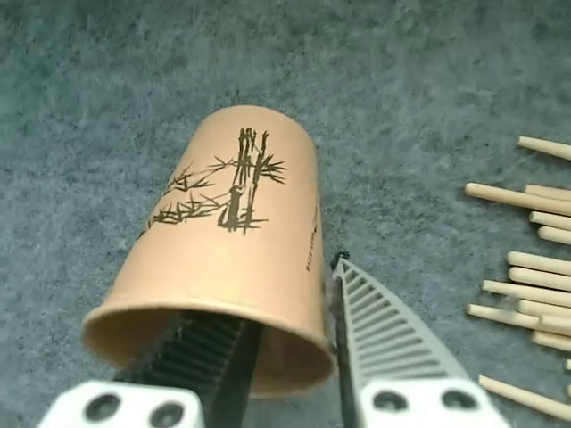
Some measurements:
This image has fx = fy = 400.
Quick one: depth of the point at (378, 168)? Tell me briefly. Roughly 0.182 m.
Work out how far the point at (378, 168) is from the point at (75, 288). Tell me briefly. Roughly 0.160 m.
Determine whether the point at (75, 288) is located at a distance greater than 0.43 m from the camera. Answer yes or no. no
Guess how far the point at (64, 204) is from the lens. Tell me briefly. Somewhere near 0.207 m.
